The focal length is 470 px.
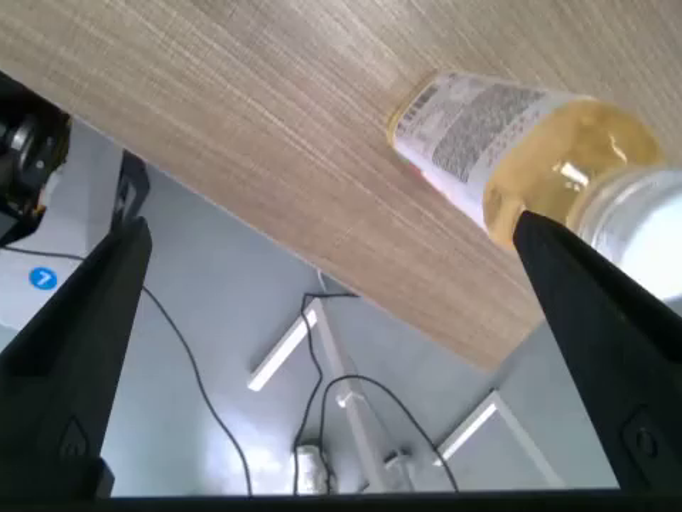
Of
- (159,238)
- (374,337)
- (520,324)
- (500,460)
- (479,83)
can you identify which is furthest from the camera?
(500,460)

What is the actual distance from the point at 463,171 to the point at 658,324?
133 mm

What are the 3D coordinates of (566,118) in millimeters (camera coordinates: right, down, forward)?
(83, -51, 180)

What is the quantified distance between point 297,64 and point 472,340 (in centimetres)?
25.9

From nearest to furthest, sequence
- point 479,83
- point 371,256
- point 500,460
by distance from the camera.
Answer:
point 479,83, point 371,256, point 500,460

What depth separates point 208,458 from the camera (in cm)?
139.6

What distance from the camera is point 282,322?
1251 mm

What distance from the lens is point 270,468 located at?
1.46m

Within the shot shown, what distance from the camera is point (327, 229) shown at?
31.8 centimetres

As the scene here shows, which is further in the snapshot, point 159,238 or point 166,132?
point 159,238

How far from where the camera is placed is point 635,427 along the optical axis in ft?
0.28

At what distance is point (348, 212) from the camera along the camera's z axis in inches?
12.43

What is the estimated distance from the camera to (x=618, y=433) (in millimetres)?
90

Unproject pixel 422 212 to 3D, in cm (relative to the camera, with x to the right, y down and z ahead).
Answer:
(5.6, -3.0, 32.9)

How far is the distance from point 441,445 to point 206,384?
812 millimetres

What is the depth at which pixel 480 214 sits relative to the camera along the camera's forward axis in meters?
0.20

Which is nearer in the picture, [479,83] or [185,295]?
[479,83]

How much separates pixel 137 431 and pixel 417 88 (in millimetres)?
1342

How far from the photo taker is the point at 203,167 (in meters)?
0.28

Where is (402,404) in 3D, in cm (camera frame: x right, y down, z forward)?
(18.8, 46.0, 146.9)

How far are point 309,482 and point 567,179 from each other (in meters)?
1.43

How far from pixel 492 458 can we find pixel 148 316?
4.028 feet

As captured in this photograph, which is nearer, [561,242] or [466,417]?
[561,242]
